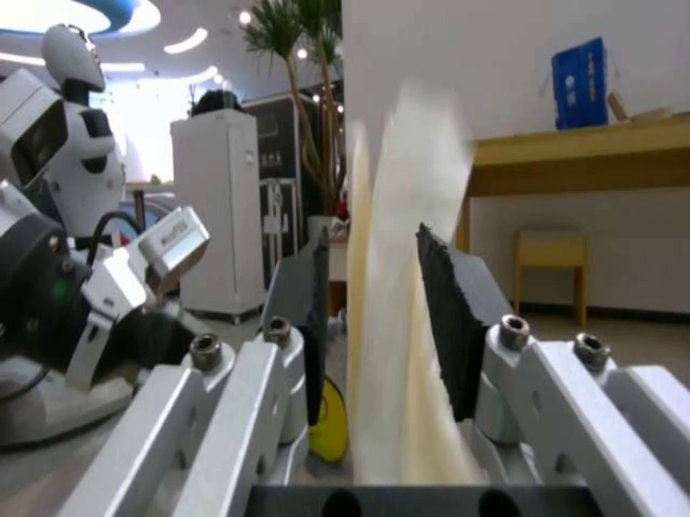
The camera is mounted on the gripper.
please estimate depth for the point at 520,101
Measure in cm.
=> The camera is 209.4 cm from the point at 520,101.
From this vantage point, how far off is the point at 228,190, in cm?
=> That's 249.1 cm.
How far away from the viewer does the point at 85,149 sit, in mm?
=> 1203 mm.
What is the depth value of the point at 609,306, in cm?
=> The camera is 200.2 cm from the point at 609,306.
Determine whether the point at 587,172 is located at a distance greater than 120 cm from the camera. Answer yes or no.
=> Yes
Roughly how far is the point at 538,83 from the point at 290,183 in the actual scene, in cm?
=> That's roughly 202.9 cm.
